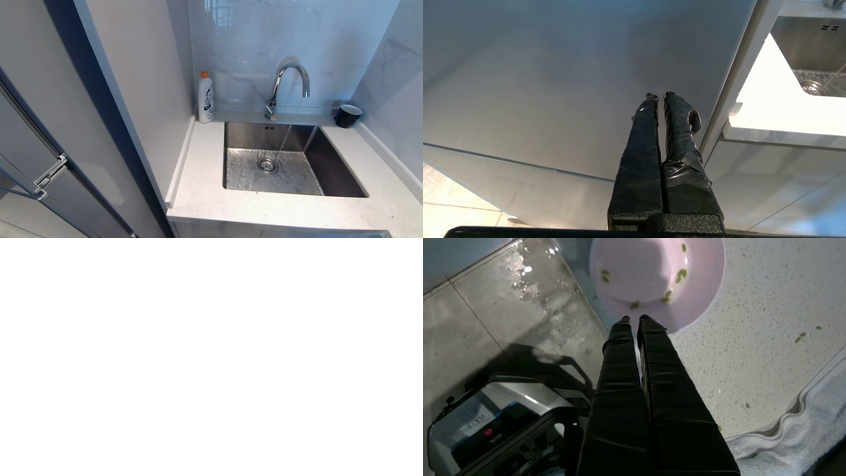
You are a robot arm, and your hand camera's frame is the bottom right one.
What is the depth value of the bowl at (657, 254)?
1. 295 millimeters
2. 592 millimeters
1.

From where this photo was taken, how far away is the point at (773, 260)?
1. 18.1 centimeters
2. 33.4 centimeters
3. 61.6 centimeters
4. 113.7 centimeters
2.

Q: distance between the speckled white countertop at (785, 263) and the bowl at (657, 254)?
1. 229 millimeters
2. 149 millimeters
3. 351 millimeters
2.

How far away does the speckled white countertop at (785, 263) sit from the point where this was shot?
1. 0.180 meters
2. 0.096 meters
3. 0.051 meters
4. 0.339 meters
4.

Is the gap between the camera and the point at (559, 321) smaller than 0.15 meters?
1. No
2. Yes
1.

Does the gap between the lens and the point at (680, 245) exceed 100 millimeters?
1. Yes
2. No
1.

